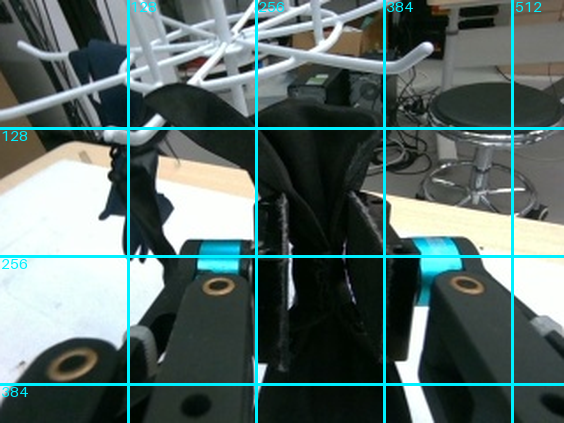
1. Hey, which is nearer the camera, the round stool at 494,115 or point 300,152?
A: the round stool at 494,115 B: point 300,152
B
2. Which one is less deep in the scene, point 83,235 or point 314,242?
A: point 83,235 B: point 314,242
B
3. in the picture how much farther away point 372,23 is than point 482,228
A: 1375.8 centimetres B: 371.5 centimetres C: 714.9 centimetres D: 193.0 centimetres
D
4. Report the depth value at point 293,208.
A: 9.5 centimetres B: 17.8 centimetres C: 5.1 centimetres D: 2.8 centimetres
A
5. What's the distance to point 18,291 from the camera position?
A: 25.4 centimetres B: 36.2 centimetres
B
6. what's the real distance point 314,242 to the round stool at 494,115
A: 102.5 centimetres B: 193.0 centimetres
A
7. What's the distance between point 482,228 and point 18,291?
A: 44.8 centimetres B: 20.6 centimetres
A
